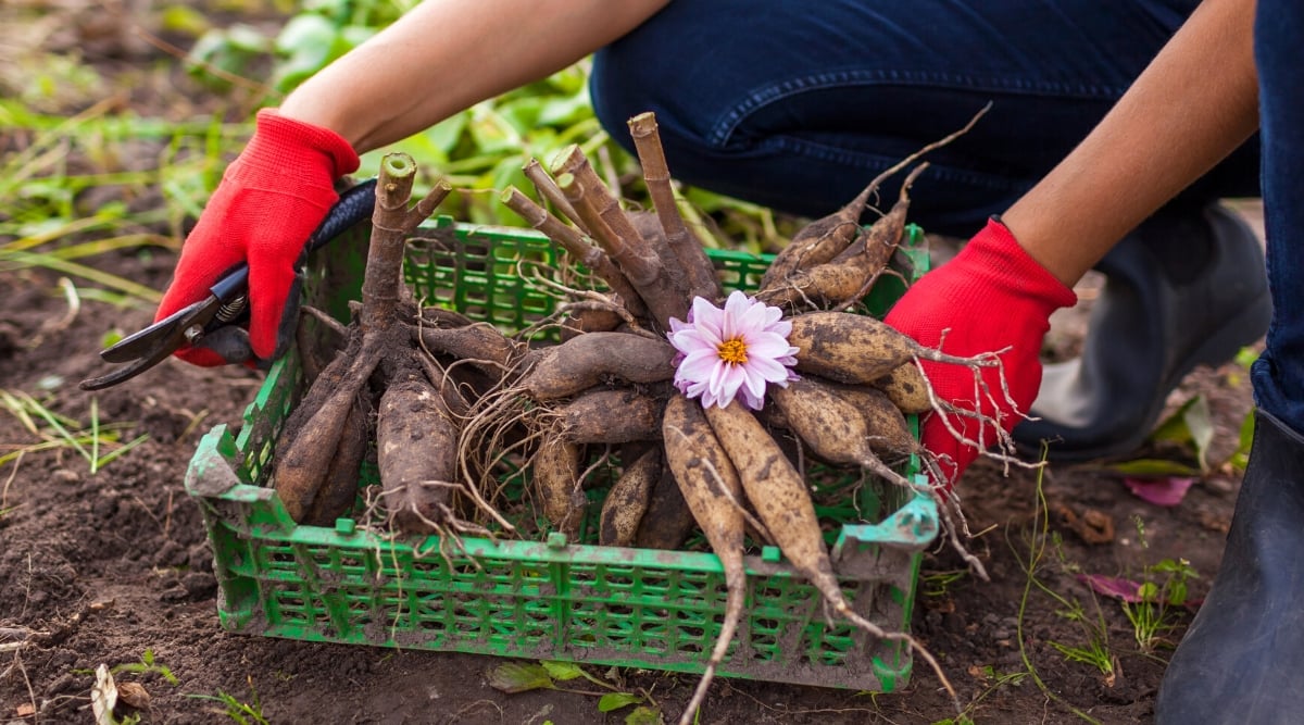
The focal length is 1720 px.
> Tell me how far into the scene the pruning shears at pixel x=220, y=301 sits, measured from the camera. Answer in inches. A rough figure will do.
42
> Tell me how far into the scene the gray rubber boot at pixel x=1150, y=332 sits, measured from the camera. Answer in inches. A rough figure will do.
51
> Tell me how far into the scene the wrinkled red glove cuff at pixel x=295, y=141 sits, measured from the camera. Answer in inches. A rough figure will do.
43
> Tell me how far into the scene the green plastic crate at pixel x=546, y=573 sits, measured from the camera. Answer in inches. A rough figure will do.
41
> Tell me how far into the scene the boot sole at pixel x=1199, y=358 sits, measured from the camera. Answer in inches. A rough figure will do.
53
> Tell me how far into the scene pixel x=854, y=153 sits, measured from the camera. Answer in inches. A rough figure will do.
50
